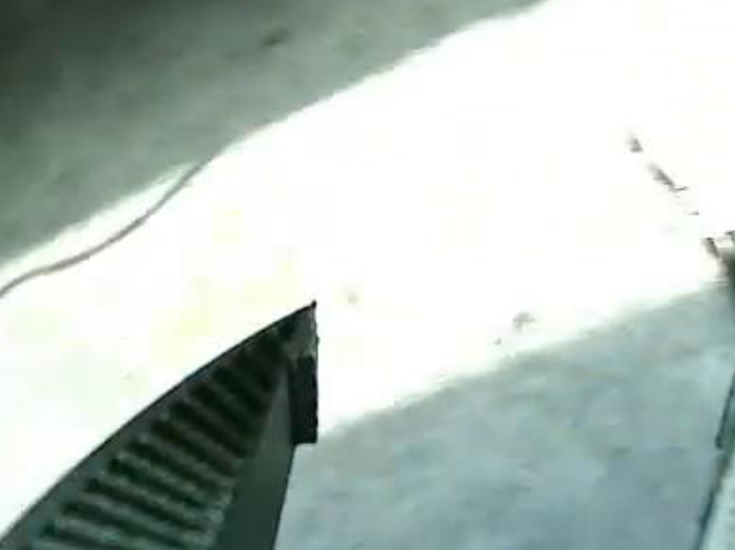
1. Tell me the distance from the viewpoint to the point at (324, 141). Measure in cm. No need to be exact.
25 cm
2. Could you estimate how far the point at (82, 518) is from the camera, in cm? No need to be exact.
9 cm
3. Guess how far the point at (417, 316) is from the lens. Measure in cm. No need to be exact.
24 cm
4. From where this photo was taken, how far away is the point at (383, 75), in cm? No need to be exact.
25 cm
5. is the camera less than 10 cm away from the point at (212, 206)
no
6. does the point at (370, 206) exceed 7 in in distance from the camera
yes
